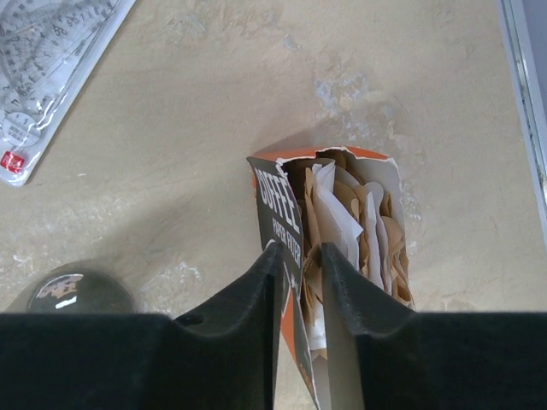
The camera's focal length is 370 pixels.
Seen from the camera, the point at (x=110, y=254) lies at a depth of 30.3 cm.
Out of the point at (x=107, y=330) and the point at (x=236, y=166), the one further from the camera is the point at (x=236, y=166).
The straight-line distance between the point at (x=123, y=103) and the point at (x=236, y=166) is 9.3 cm.
The point at (x=5, y=65) and the point at (x=107, y=330) are 31.4 cm apart.
